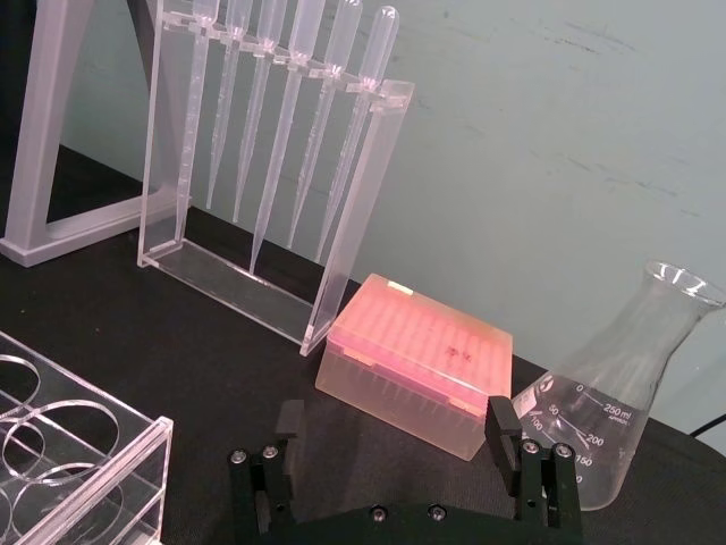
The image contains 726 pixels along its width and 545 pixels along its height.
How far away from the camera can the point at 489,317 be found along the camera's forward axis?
2.428ft

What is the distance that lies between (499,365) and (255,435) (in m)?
0.157

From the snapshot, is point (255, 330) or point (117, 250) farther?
point (117, 250)

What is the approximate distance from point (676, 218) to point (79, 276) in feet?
2.226

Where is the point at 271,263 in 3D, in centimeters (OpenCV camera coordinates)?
(-8.2, -0.9, 40.9)

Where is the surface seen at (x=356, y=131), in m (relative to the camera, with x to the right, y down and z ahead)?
(-0.003, -0.086, 0.271)

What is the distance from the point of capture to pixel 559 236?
64.6cm

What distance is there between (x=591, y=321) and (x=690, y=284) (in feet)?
1.576

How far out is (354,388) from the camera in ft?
0.940

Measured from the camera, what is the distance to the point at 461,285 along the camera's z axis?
73.1 cm

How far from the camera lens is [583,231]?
63.1 cm

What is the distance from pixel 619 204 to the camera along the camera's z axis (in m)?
0.601

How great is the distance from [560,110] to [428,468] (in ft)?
1.638

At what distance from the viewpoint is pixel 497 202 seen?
654 millimetres

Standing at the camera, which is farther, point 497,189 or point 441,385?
point 497,189

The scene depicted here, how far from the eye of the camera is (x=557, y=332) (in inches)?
27.97

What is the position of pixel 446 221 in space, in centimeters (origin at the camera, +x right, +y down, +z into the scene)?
(13.0, -7.9, 69.1)

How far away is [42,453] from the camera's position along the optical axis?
183mm

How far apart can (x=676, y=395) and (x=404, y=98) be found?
70.1cm

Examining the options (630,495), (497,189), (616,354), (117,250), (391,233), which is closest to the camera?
(616,354)

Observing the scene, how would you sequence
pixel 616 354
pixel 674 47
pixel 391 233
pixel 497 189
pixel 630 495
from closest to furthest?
pixel 616 354 < pixel 630 495 < pixel 674 47 < pixel 497 189 < pixel 391 233

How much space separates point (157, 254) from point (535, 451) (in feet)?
1.031
